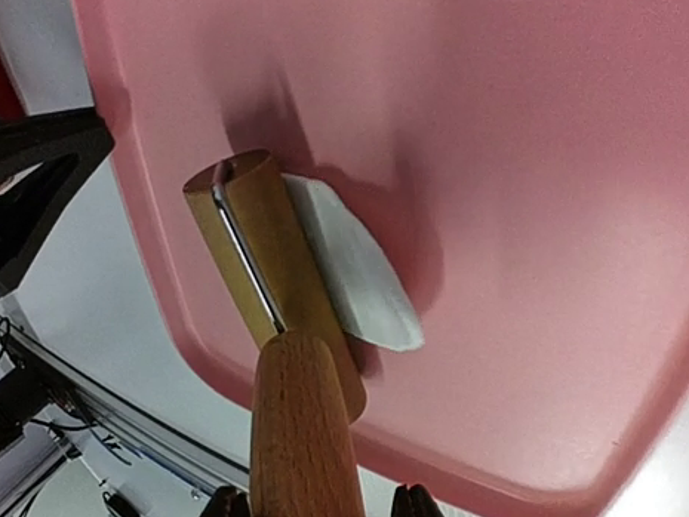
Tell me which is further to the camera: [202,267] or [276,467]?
[202,267]

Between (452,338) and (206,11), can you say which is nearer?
(206,11)

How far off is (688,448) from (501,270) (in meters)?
0.093

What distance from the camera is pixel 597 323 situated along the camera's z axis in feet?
0.420

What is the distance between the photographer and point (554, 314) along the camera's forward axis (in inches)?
5.26

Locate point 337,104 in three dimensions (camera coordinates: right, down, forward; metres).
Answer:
(-0.002, -0.041, 0.132)

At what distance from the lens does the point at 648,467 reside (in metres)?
0.149

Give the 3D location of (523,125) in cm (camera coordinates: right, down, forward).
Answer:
(4.1, -3.0, 10.9)

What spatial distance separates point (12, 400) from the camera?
1.626 feet

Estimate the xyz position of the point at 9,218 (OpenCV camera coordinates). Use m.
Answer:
(-0.134, -0.016, 0.174)

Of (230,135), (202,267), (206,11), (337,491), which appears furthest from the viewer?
(202,267)

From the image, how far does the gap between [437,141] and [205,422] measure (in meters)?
0.286

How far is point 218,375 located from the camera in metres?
0.263

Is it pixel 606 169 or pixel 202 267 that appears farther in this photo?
pixel 202 267

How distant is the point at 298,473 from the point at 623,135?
99 millimetres

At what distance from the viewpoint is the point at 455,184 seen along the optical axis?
0.127m

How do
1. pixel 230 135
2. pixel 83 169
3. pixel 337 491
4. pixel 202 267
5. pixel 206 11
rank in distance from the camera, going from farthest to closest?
1. pixel 202 267
2. pixel 83 169
3. pixel 230 135
4. pixel 206 11
5. pixel 337 491

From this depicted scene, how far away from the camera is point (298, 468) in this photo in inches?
3.87

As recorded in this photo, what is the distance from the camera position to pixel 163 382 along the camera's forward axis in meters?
0.335

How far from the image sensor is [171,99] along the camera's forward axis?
164 mm

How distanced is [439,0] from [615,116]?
0.151 ft

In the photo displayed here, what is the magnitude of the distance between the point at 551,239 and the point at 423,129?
0.042m

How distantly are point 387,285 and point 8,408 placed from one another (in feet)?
1.801
